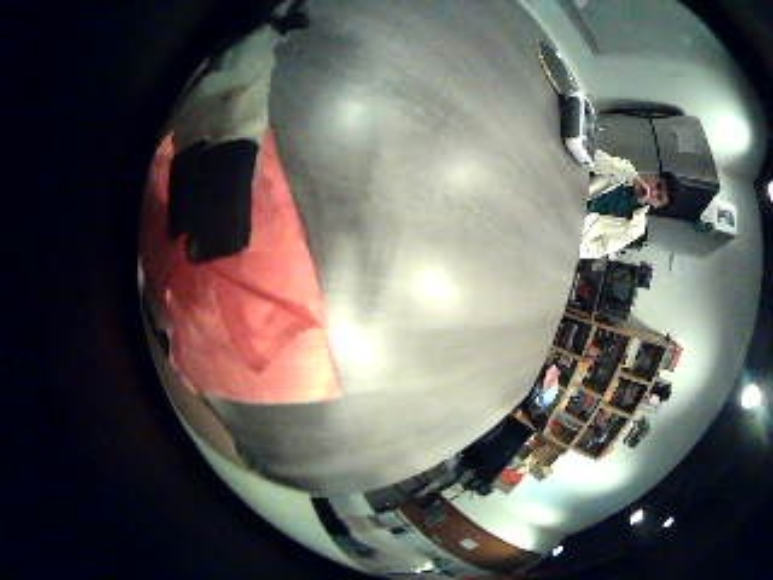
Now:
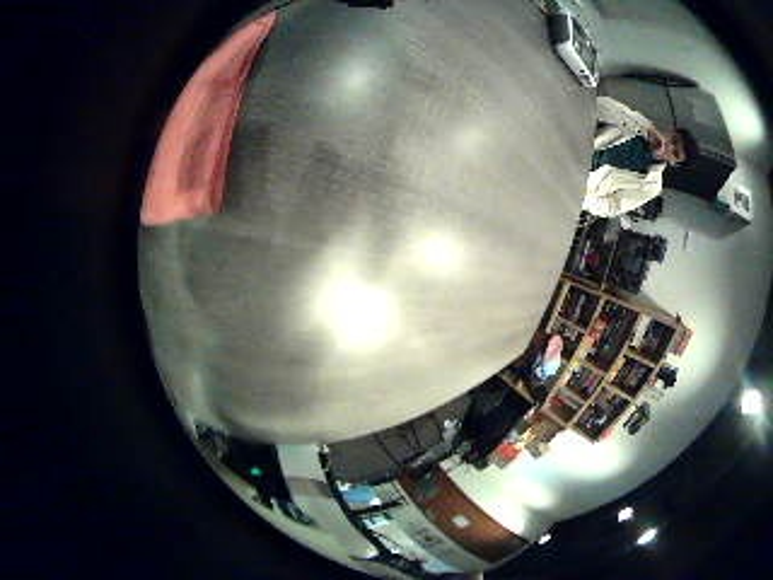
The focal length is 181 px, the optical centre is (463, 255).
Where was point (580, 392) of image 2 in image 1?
[579, 415]
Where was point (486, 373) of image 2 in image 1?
[498, 415]
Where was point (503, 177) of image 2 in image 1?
[523, 291]
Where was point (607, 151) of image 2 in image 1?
[596, 199]
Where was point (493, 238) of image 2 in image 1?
[514, 332]
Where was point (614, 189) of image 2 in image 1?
[601, 233]
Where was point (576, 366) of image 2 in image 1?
[573, 390]
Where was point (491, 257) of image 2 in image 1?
[512, 344]
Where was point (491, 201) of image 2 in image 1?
[515, 311]
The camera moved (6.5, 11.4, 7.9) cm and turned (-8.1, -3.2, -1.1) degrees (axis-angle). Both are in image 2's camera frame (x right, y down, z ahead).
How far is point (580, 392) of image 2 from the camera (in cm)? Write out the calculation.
Same point in image 1: (579, 415)
Lens distortion: too large to triangulate
Estimated depth ≈ 139.3 cm
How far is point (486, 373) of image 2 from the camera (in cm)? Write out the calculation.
Same point in image 1: (498, 415)
Lens distortion: too large to triangulate
Estimated depth ≈ 33.8 cm
